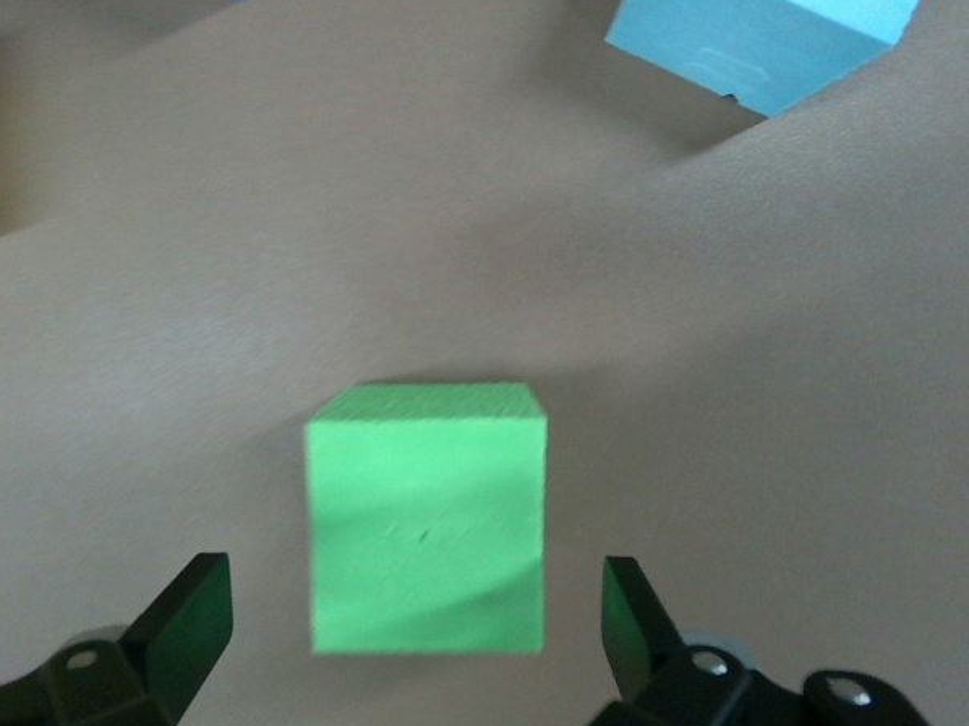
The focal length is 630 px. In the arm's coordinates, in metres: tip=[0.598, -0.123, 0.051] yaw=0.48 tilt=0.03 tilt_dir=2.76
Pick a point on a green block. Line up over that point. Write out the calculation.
Green block: at (426, 517)
Going straight down, the gripper lands at: (416, 591)
Offset right in the picture ≈ 0.004 m
Offset up in the picture ≈ 0.021 m
Picture right, in the arm's axes = (cos(yaw), sin(yaw)) = (cos(0.48), sin(0.48)) = (0.887, 0.462)
Picture up, in the arm's axes = (-sin(yaw), cos(yaw)) = (-0.462, 0.887)
Move = offset right × picture right + offset up × picture up = 0.004 × (0.887, 0.462) + 0.021 × (-0.462, 0.887) = (-0.006, 0.020) m
Goal = tip + move = (0.598, -0.123) + (-0.006, 0.020) = (0.592, -0.103) m
Length of the move = √((-0.006)² + 0.020²) = 0.021 m
Lined up already (within 0.02 m)? 0.021 ≥ 0.02, so no
